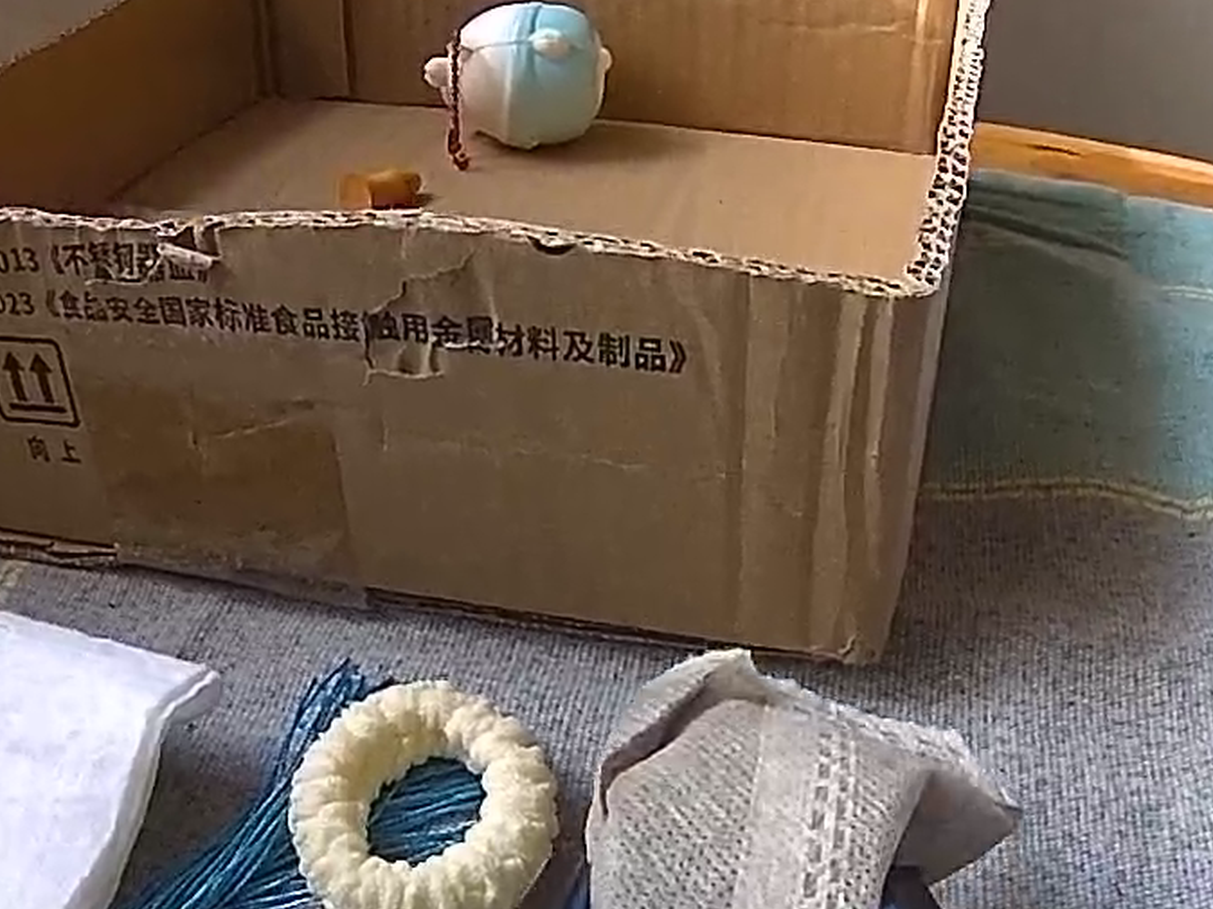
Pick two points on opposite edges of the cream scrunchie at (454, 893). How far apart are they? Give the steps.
Real size ≈ 4.1 cm
Opposite edges: (288, 812), (556, 806)
Size in the image = √((556 - 288)² + (812 - 806)²) = 268 px
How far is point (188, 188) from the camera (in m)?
0.368
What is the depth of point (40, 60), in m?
0.313
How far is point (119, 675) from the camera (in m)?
0.194
